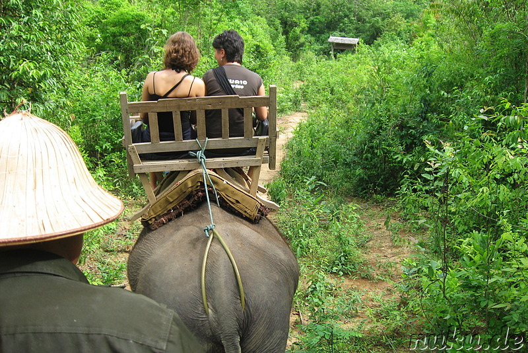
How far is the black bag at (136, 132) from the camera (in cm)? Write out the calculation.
Edges: (137, 120), (137, 143)
True size: about 17.2 cm
Apparent size = 143 - 120 = 23 px
Focal length: about 490 px
Distance = focal length * true size / apparent size = 490 * 17.2 / 23 = 366.4 cm
